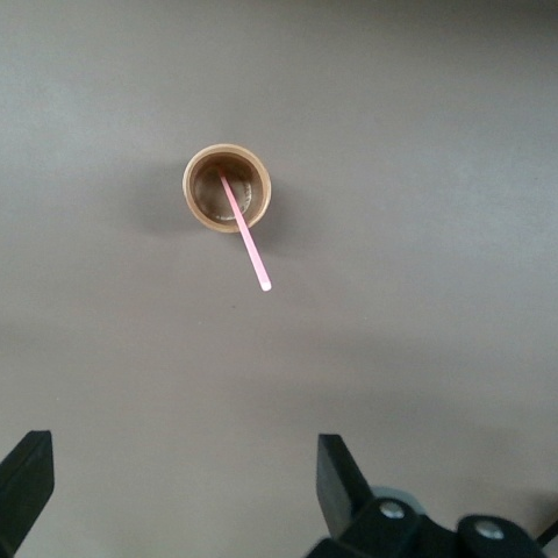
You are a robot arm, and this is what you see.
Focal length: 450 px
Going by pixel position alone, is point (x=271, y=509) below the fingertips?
yes
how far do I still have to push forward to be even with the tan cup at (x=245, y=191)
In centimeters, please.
38.1 cm
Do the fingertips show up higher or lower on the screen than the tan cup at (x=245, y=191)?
lower
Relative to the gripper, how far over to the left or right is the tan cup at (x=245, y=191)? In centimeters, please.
right: 4.6 cm
